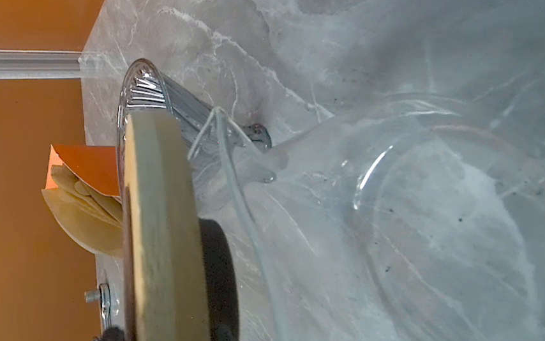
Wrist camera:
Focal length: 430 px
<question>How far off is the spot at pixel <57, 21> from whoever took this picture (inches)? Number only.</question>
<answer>27.0</answer>
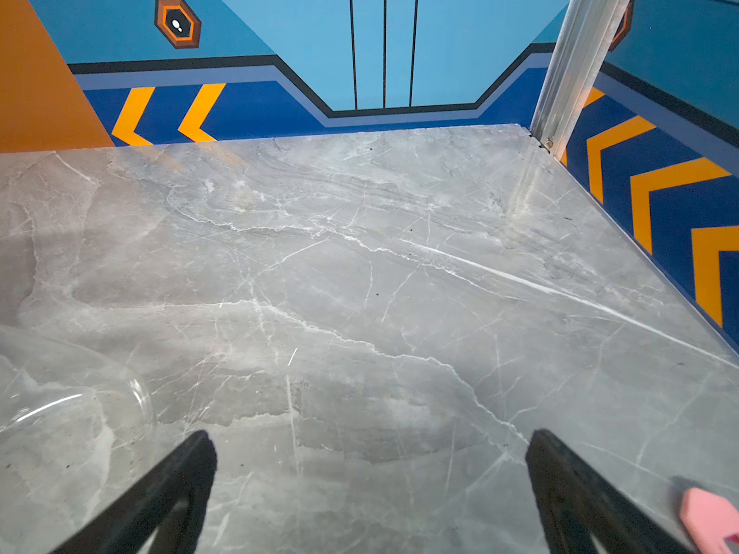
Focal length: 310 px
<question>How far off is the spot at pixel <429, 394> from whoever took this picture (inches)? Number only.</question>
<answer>7.3</answer>
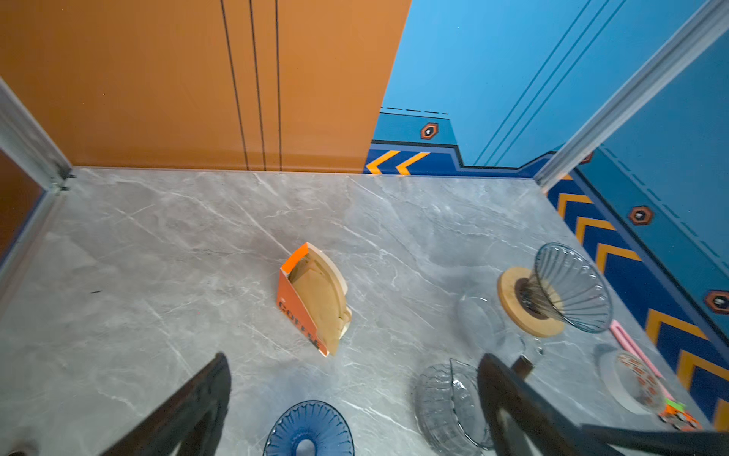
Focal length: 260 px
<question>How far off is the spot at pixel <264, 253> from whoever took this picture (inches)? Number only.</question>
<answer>18.3</answer>
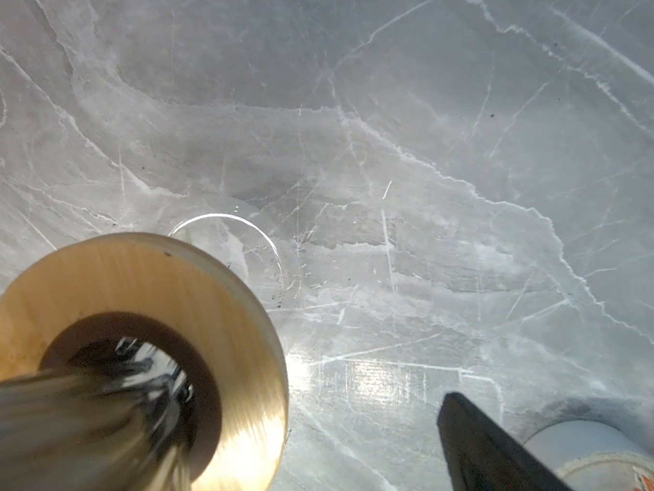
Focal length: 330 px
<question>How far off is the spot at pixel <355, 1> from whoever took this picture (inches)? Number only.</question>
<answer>7.4</answer>
